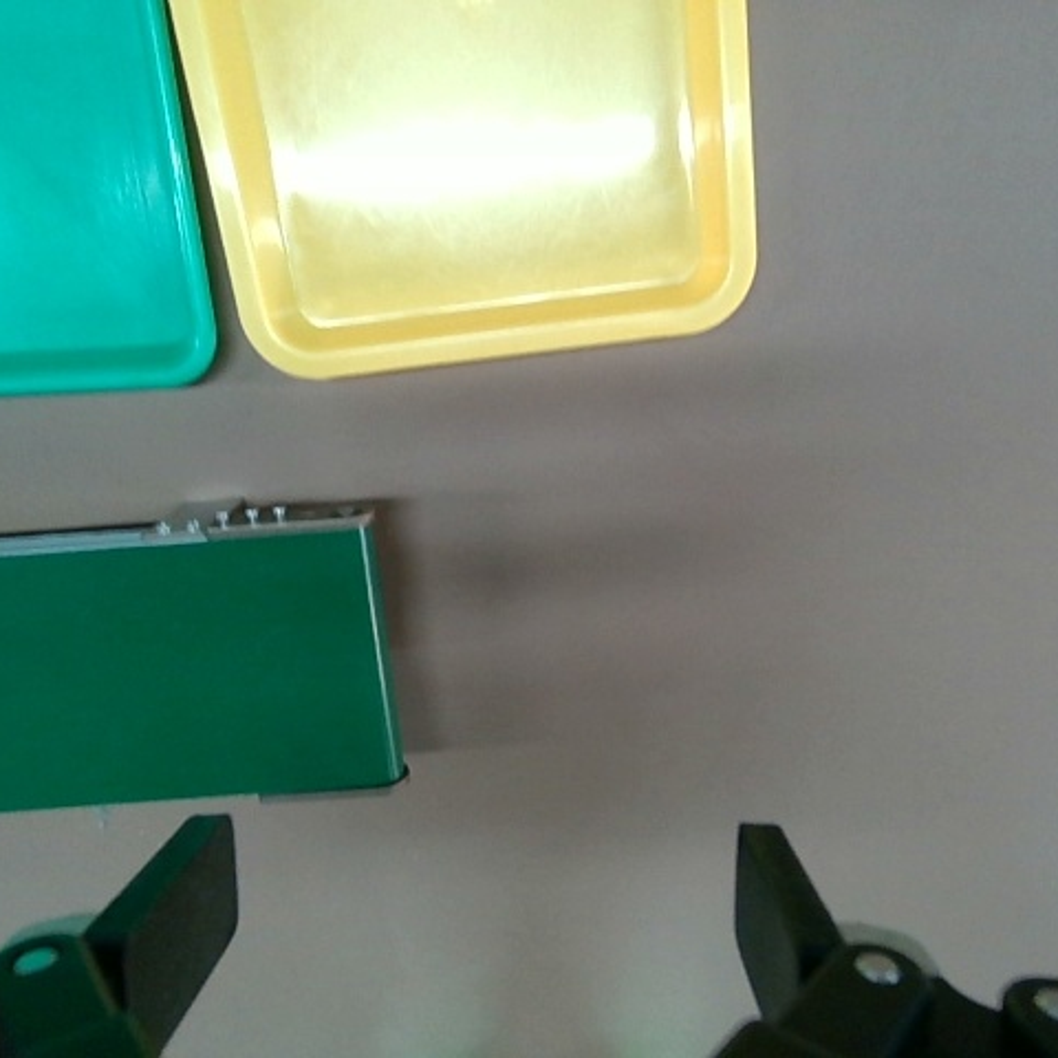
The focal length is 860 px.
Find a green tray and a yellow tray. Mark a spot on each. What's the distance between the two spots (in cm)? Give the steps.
Green tray: at (23, 241), depth ≈ 44.3 cm
Yellow tray: at (452, 181), depth ≈ 44.0 cm
Difference in the image plane ≈ 22.8 cm
Depth difference = 44.3 - 44.0 = 0.3 cm
Straight-line distance = sqrt(difference in the image plane^2 + depth difference^2) = sqrt(22.8^2 + 0.3^2) = 22.8 cm
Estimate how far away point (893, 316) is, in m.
0.47
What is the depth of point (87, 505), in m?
0.49
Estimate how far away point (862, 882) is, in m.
0.58
